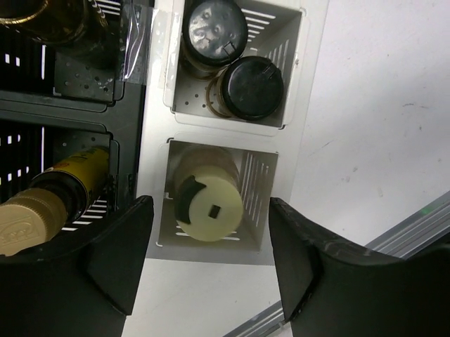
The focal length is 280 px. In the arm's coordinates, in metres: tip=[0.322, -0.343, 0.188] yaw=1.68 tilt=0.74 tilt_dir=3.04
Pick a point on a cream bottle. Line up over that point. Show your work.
Cream bottle: at (209, 208)
Going straight down, the gripper lands at: (203, 189)
Offset right in the image ≈ 0.005 m
Offset up in the image ≈ -0.014 m
Image right, in the arm's axes = (cos(yaw), sin(yaw)) = (cos(1.68), sin(1.68)) = (-0.109, 0.994)
Image up, in the arm's axes = (-sin(yaw), cos(yaw)) = (-0.994, -0.109)
Move = offset right × image right + offset up × image up = 0.005 × (-0.109, 0.994) + (-0.014) × (-0.994, -0.109) = (0.013, 0.006) m
New position = tip + move = (0.322, -0.343) + (0.013, 0.006) = (0.335, -0.337) m
Length of the move = √(0.013² + 0.006²) = 0.014 m
Lined up already (within 0.02 m)? 0.014 < 0.02, so yes
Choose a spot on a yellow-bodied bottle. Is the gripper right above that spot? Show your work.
Yellow-bodied bottle: at (67, 184)
Going straight down, the gripper lands at: (203, 189)
Offset right in the image ≈ -0.083 m
Offset up in the image ≈ 0.005 m
Image right, in the arm's axes = (cos(yaw), sin(yaw)) = (cos(1.68), sin(1.68)) = (-0.109, 0.994)
Image up, in the arm's axes = (-sin(yaw), cos(yaw)) = (-0.994, -0.109)
Move = offset right × image right + offset up × image up = -0.083 × (-0.109, 0.994) + 0.005 × (-0.994, -0.109) = (0.004, -0.083) m
New position = tip + move = (0.322, -0.343) + (0.004, -0.083) = (0.326, -0.426) m
Length of the move = √(0.004² + (-0.083)²) = 0.083 m
Lined up (within 0.02 m)? 0.083 ≥ 0.02, so no
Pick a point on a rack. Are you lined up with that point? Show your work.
Rack: at (295, 105)
Going straight down, the gripper lands at: (203, 189)
Offset right in the image ≈ 0.063 m
Offset up in the image ≈ 0.053 m
Image right, in the arm's axes = (cos(yaw), sin(yaw)) = (cos(1.68), sin(1.68)) = (-0.109, 0.994)
Image up, in the arm's axes = (-sin(yaw), cos(yaw)) = (-0.994, -0.109)
Move = offset right × image right + offset up × image up = 0.063 × (-0.109, 0.994) + 0.053 × (-0.994, -0.109) = (-0.060, 0.057) m
New position = tip + move = (0.322, -0.343) + (-0.060, 0.057) = (0.262, -0.286) m
Length of the move = √((-0.060)² + 0.057²) = 0.083 m
Lined up (within 0.02 m)? 0.083 ≥ 0.02, so no
